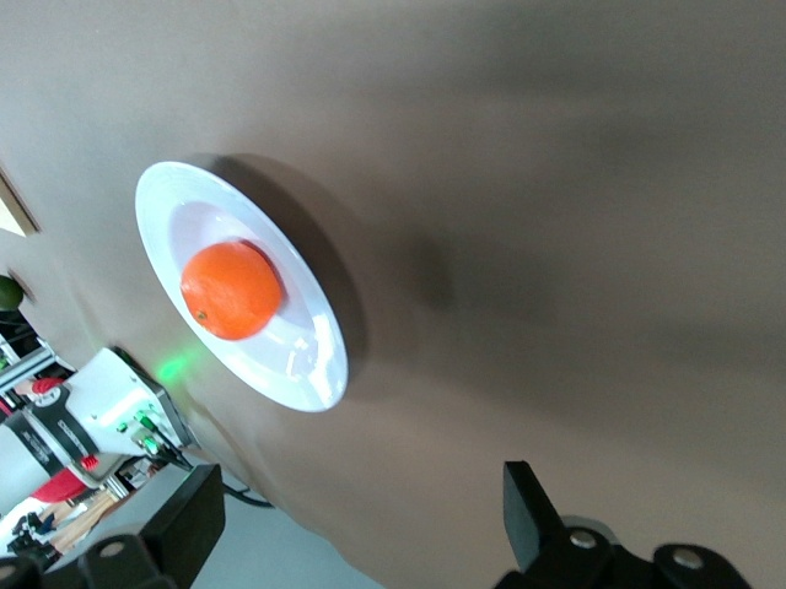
To grasp the orange, the jaws have to slide left.
The arm's lateral step to align the jaws with the plate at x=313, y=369 is 0.052 m left.
For the fingertips to be even with the orange, the arm must advance 0.176 m.
The along-axis distance from the fingertips to the plate works out to 0.209 m.
